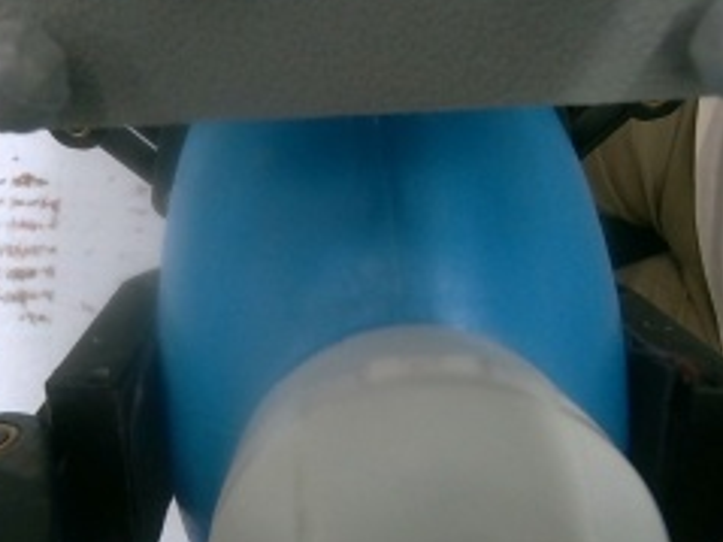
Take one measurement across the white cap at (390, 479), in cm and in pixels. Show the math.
True size ≈ 3.5 cm
Edges: (228, 479), (639, 479)
Apparent size = 639 - 228 = 411 px
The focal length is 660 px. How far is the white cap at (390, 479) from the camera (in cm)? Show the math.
Distance from the camera = focal length × true size / apparent size = 660 × 3.5 / 411 = 5.6 cm
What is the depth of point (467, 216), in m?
0.07
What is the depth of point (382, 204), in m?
0.07
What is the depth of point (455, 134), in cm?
7.4
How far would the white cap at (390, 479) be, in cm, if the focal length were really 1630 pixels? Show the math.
Distance from the camera = focal length × true size / apparent size = 1630 × 3.5 / 411 = 13.9 cm
